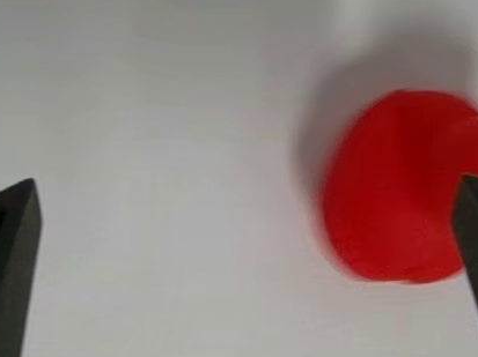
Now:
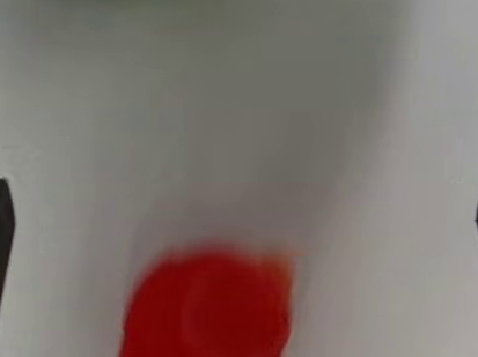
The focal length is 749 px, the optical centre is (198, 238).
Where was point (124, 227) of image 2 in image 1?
out of view
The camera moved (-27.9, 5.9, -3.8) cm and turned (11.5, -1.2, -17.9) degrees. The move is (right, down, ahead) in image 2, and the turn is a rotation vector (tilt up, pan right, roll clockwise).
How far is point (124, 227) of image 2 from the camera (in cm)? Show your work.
Match in image 1: out of view, so can't triangulate
Estimated depth ≈ 21.5 cm
